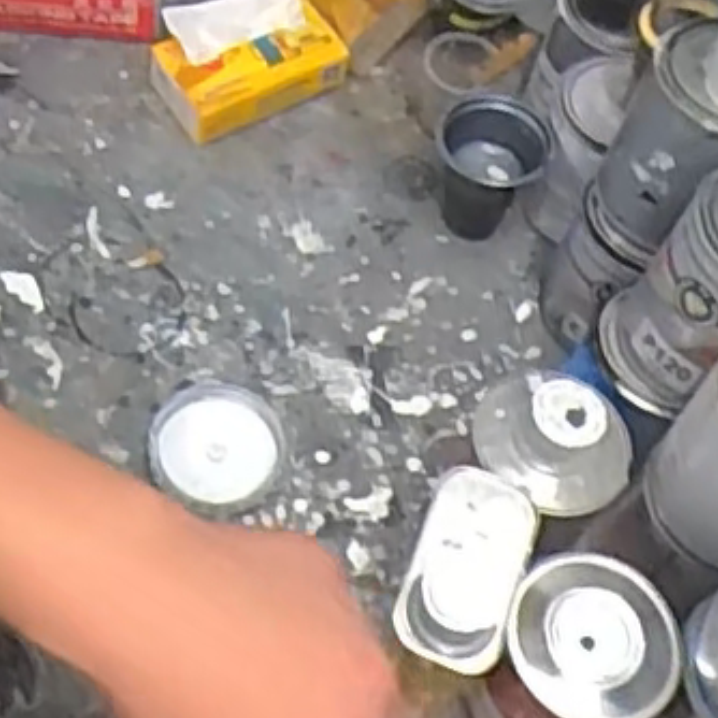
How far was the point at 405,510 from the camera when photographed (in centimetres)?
94.7

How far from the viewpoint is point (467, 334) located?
1.039 m

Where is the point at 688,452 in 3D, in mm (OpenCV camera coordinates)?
(203, 56, 808)

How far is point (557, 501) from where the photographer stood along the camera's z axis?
0.810 metres

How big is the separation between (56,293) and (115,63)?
0.293 meters

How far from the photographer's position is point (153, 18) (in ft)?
3.716

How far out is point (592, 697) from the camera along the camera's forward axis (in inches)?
29.91

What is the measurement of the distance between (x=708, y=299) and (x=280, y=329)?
36.4 centimetres

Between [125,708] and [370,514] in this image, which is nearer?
[125,708]

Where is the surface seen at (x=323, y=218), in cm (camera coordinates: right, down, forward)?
(-3.1, -12.4, 108.9)

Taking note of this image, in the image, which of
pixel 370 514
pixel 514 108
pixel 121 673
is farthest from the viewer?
pixel 514 108

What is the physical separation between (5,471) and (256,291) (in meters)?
0.694

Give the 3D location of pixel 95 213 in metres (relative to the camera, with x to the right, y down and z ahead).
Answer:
(-0.229, -0.126, 1.060)

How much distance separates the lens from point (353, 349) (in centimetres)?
102.8

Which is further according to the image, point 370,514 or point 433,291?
point 433,291

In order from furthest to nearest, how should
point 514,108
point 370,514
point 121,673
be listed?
point 514,108
point 370,514
point 121,673

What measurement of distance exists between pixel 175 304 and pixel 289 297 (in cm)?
9.7

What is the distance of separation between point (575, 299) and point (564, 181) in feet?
0.348

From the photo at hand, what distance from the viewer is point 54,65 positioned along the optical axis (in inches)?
46.54

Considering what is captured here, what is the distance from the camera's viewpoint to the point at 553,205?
3.529 feet

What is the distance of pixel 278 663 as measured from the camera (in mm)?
380

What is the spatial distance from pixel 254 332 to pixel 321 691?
0.643 m

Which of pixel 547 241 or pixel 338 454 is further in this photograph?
pixel 547 241
